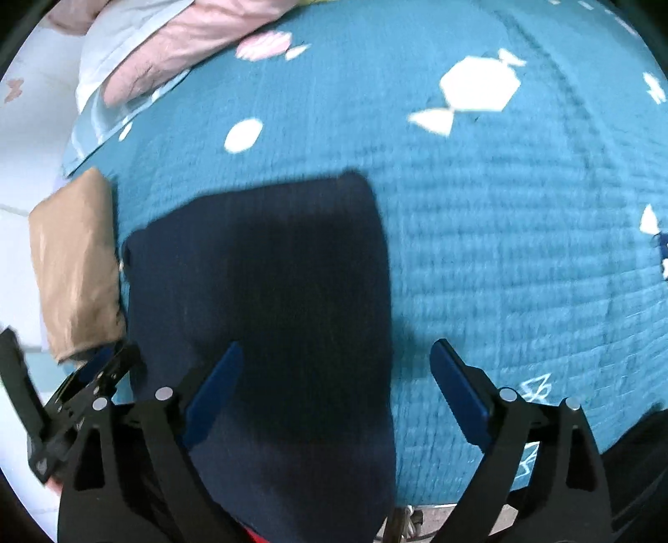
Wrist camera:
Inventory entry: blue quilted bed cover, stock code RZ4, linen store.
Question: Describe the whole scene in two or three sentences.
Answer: A dark folded cloth lies on a blue quilted cover with white and pink shapes on it. A tan item sits to its left, and pink and pale blue fabric is piled at the upper left. Two black gripper jaws with blue pads reach in from the bottom of the view.

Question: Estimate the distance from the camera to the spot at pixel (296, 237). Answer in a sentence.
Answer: From the lens, the spot at pixel (296, 237) is about 16 cm away.

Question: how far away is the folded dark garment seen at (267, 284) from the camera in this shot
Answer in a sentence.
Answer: From the viewpoint of this photo, the folded dark garment seen at (267, 284) is 16 cm away.

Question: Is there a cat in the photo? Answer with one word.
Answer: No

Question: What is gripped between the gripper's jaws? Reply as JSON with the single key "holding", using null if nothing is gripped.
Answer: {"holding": null}

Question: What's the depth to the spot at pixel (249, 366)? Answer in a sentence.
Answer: The depth of the spot at pixel (249, 366) is 16 cm.

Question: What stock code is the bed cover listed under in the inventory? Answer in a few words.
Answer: Stock code RZ4

